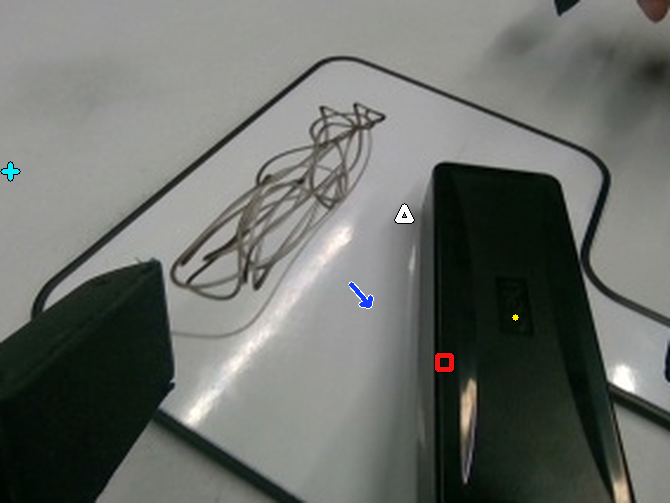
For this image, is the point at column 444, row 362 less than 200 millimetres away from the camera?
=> Yes
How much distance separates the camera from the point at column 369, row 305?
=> 184 millimetres
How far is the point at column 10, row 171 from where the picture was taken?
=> 223 millimetres
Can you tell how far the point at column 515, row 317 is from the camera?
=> 147 millimetres
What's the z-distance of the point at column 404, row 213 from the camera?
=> 212 millimetres
